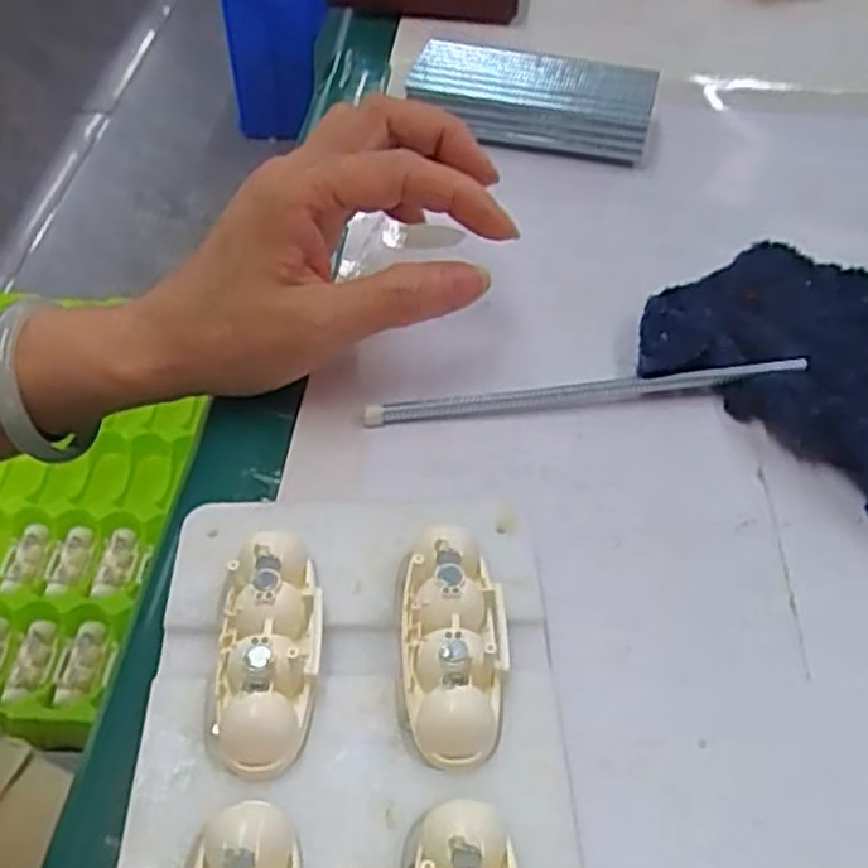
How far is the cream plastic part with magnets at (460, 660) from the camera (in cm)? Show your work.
Edges: (453, 525), (453, 768)
Physical size ~ 6.0 cm
Apparent size = 768 - 525 = 243 px
Focal length ~ 910 px
Distance = focal length * physical size / apparent size = 910 * 6.0 / 243 = 22.5 cm
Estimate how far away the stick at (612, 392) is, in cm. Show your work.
Edges: (362, 417), (802, 370)
Physical size ~ 15.7 cm
Apparent size = sqrt((802 - 362)**2 + (417 - 370)**2) = 443 px
Distance = focal length * physical size / apparent size = 910 * 15.7 / 443 = 32.3 cm
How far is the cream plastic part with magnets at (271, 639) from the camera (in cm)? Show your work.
Edges: (282, 531), (249, 777)
Physical size ~ 6.1 cm
Apparent size = sqrt((282 - 249)**2 + (777 - 531)**2) = 248 px
Distance = focal length * physical size / apparent size = 910 * 6.1 / 248 = 22.4 cm
